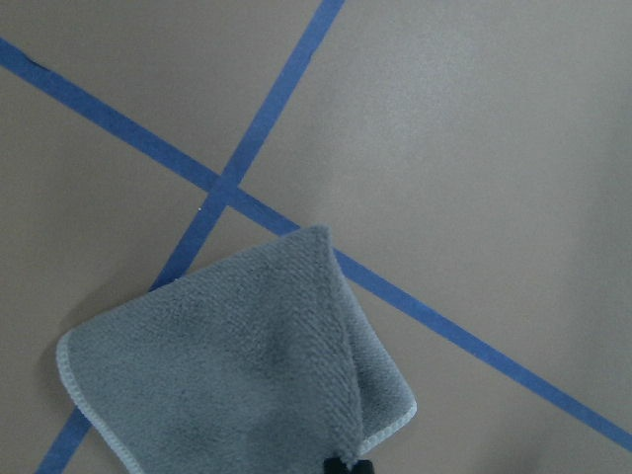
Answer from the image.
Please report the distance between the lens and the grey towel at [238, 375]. 205 mm.
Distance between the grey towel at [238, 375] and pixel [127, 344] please 51 mm.
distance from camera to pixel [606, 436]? 305 mm.
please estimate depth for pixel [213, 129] 221 mm.
